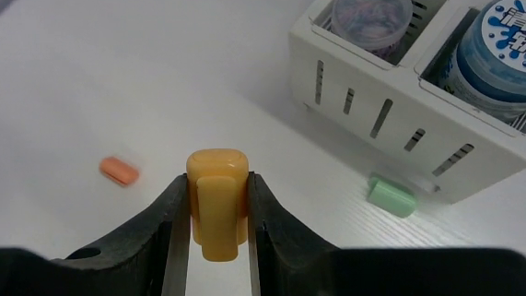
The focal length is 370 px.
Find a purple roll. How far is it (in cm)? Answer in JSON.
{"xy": [369, 3], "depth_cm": 29.4}
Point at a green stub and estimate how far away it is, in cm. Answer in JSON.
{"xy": [392, 195], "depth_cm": 33.4}
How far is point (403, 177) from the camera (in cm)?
35.8
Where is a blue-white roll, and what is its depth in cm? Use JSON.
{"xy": [496, 41], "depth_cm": 22.0}
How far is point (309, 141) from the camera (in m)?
0.39
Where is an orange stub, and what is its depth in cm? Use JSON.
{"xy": [119, 170], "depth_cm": 40.1}
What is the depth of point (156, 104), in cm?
44.1
